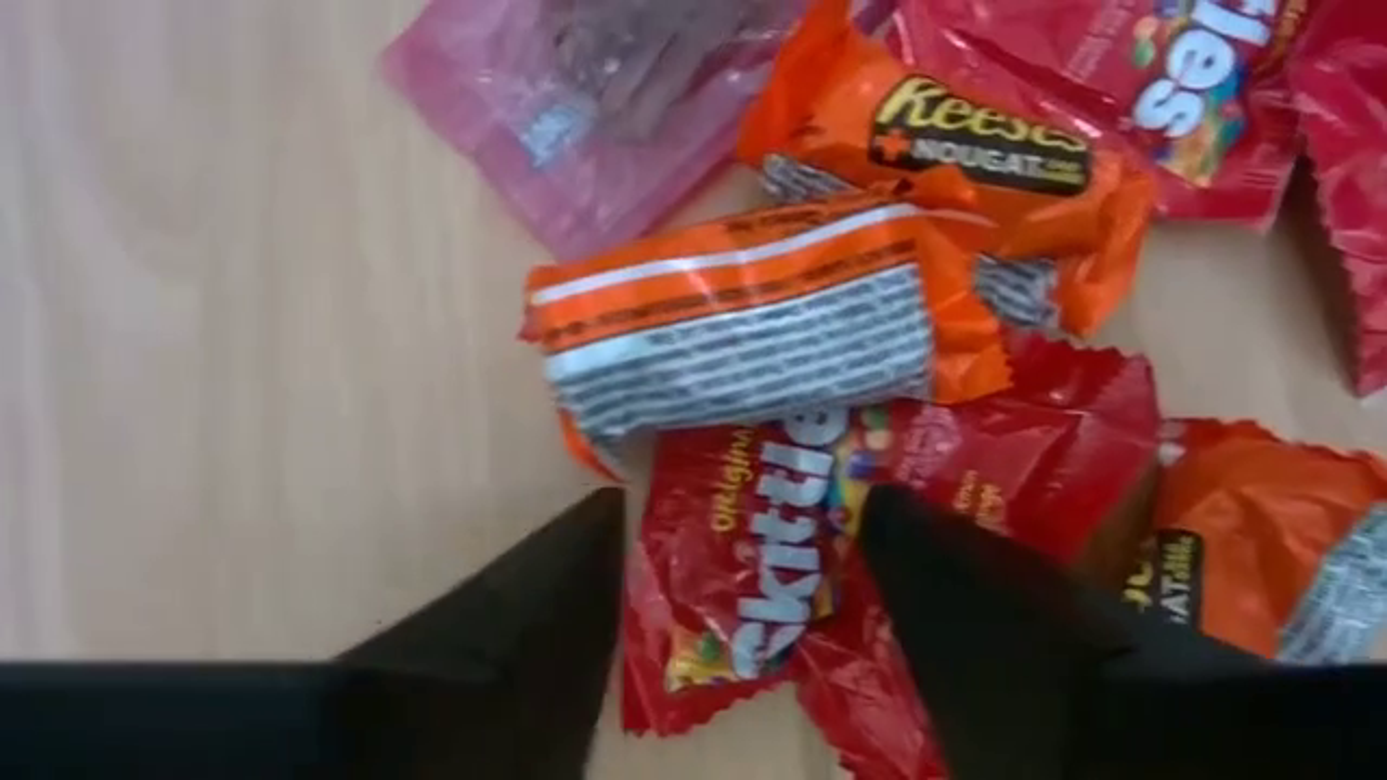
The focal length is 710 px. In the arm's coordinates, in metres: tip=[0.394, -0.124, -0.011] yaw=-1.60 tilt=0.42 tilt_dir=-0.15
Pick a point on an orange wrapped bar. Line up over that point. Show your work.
Orange wrapped bar: at (757, 321)
Where the gripper would land: (764, 520)
Offset right in the image ≈ -0.006 m
Offset up in the image ≈ 0.026 m
Image right, in the arm's axes = (cos(yaw), sin(yaw)) = (cos(-1.60), sin(-1.60)) = (-0.029, -1.000)
Image up, in the arm's axes = (-sin(yaw), cos(yaw)) = (1.000, -0.029)
Move = offset right × image right + offset up × image up = -0.006 × (-0.029, -1.000) + 0.026 × (1.000, -0.029) = (0.026, 0.005) m
Goal = tip + move = (0.394, -0.124) + (0.026, 0.005) = (0.420, -0.119) m
Length of the move = √(0.026² + 0.005²) = 0.026 m
Lined up before moving (within 0.02 m)? 0.026 ≥ 0.02, so no
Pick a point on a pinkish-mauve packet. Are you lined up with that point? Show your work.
Pinkish-mauve packet: at (597, 79)
Where the gripper would land: (764, 520)
Offset right in the image ≈ -0.025 m
Offset up in the image ≈ 0.066 m
Image right, in the arm's axes = (cos(yaw), sin(yaw)) = (cos(-1.60), sin(-1.60)) = (-0.029, -1.000)
Image up, in the arm's axes = (-sin(yaw), cos(yaw)) = (1.000, -0.029)
Move = offset right × image right + offset up × image up = -0.025 × (-0.029, -1.000) + 0.066 × (1.000, -0.029) = (0.067, 0.023) m
Goal = tip + move = (0.394, -0.124) + (0.067, 0.023) = (0.461, -0.101) m
Length of the move = √(0.067² + 0.023²) = 0.071 m
Lined up (within 0.02 m)? 0.071 ≥ 0.02, so no
